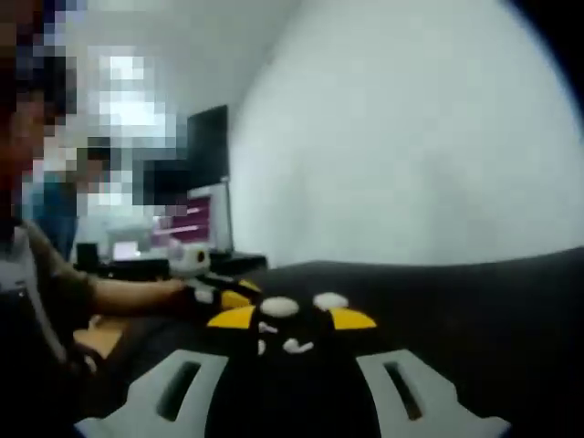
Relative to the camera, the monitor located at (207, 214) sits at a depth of 78.7 cm.
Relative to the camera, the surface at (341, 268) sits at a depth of 60.7 cm.
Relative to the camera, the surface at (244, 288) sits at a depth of 35.0 cm.
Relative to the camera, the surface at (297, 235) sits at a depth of 99.5 cm.
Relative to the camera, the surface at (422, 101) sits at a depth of 37.4 cm.
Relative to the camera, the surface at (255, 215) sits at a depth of 146.7 cm.
